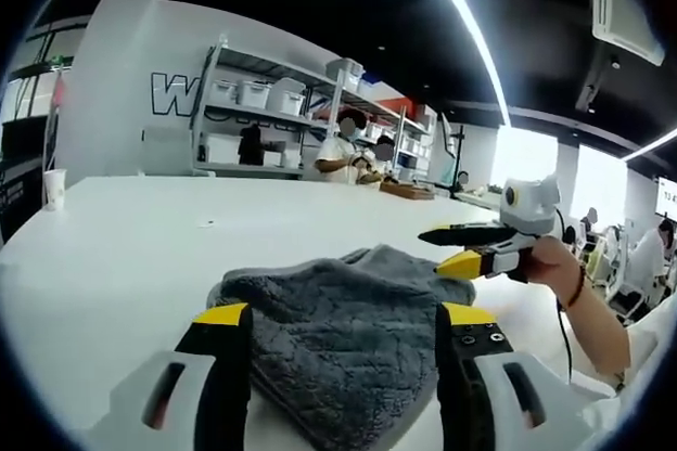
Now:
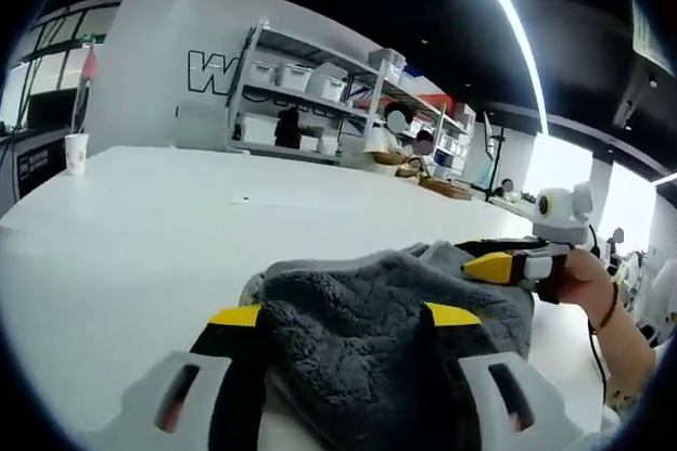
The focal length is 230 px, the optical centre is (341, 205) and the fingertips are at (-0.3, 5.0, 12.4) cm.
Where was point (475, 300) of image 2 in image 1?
[397, 294]
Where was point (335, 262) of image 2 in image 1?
[277, 269]
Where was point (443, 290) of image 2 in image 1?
[366, 287]
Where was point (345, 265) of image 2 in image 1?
[283, 270]
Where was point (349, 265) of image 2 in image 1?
[287, 270]
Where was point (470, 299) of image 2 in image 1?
[392, 294]
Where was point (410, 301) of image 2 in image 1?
[336, 297]
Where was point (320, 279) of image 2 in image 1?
[259, 281]
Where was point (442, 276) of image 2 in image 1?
[367, 276]
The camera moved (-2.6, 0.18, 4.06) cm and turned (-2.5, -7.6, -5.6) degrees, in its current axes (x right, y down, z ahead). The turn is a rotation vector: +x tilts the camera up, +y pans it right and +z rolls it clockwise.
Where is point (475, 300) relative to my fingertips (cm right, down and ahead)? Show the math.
Same point in image 1: (397, 294)
Lens distortion: too large to triangulate
Depth ≈ 13.1 cm
Right of the camera ≈ 9.5 cm
Down from the camera ≈ 6.7 cm
Offset = (right, down, depth) - fingertips = (9.5, 6.7, 13.1) - (-0.3, 5.0, 12.4) = (9.8, 1.7, 0.7) cm
Between the fingers? no
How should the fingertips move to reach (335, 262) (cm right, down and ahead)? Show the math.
Same point in image 1: (277, 269)
Lens distortion: too large to triangulate
Depth ≈ 13.7 cm
Right of the camera = (x - centre x) * depth / focal length = (335 - 341) * 13.7 / 230 = -0.4 cm
Down from the camera = (y - centre y) * depth / focal length = (262 - 205) * 13.7 / 230 = 3.4 cm
Offset = (right, down, depth) - fingertips = (-0.4, 3.4, 13.7) - (-0.3, 5.0, 12.4) = (-0.1, -1.6, 1.3) cm
Between the fingers? maybe
